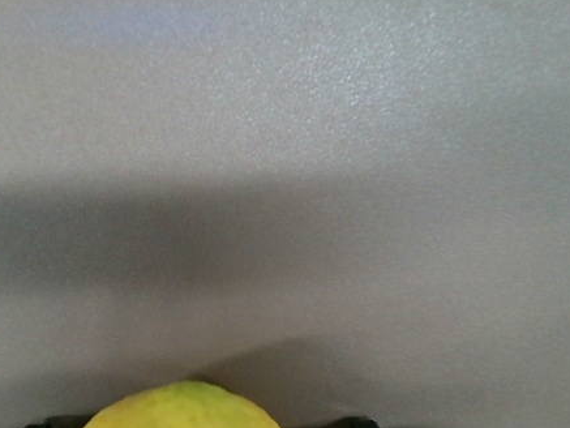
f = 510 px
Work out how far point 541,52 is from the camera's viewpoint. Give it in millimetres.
Roughly 135 mm.
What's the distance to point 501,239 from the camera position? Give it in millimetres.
140 mm from the camera.
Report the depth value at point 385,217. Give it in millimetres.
That's 137 mm.
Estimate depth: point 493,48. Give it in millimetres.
134 mm, roughly.
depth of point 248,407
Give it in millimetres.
About 124 mm.
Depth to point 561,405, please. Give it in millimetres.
Roughly 148 mm from the viewpoint.
